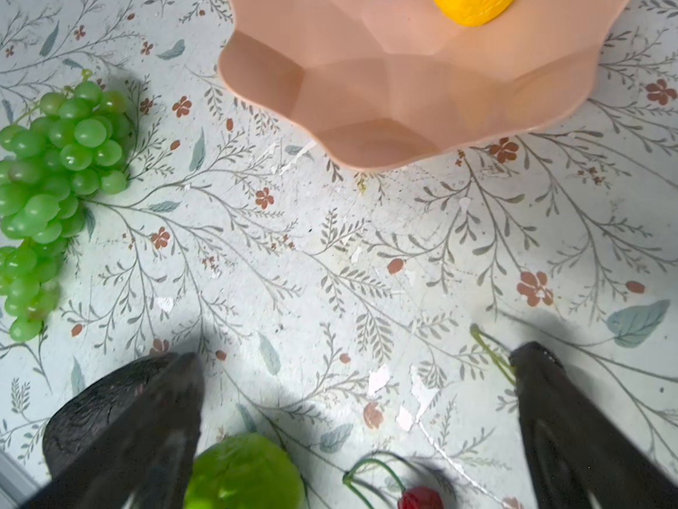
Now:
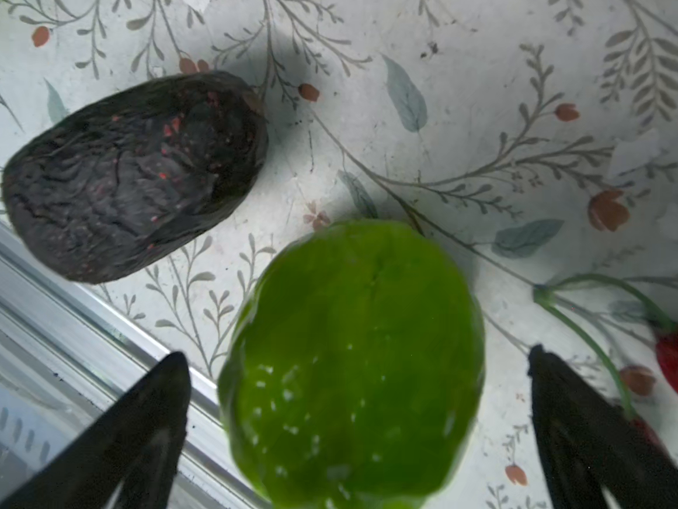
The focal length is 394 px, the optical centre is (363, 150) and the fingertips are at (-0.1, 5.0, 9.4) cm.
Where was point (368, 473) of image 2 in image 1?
out of view
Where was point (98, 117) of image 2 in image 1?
[103, 387]
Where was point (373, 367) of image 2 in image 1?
out of view
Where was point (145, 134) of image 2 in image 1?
[125, 394]
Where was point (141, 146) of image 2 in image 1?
[122, 402]
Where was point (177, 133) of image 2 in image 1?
[141, 392]
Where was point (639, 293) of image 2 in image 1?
[392, 471]
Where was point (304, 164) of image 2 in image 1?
[217, 400]
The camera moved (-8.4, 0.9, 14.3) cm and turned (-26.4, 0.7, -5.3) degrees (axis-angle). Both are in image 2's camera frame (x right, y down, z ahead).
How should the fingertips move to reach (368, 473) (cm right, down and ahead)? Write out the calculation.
Match in image 1: out of view, so can't triangulate
Depth ≈ 8.3 cm
Right of the camera ≈ 0.1 cm
Down from the camera ≈ 6.4 cm
From the fingertips = (right, down, depth) − fingertips = (0.1, 6.4, 8.3) − (-0.1, 5.0, 9.4) = (0.2, 1.4, -1.1) cm
Would closing now pinch that exact spot? yes
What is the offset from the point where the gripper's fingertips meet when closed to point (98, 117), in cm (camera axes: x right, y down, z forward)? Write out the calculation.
Match in image 1: (103, 387)
Lens distortion: small, but non-square pixels can throw off triangulation
Depth ≈ 11.4 cm
Right of the camera = (x − centre x) × depth ÷ focal length = (98 − 363) × 11.4 ÷ 394 = -7.7 cm
Down from the camera = (y − centre y) × depth ÷ focal length = (117 − 150) × 11.4 ÷ 394 = -1.0 cm
From the fingertips = (right, down, depth) − fingertips = (-7.7, -1.0, 11.4) − (-0.1, 5.0, 9.4) = (-7.6, -6.0, 2.0) cm
Would closing now pinch that exact spot? no
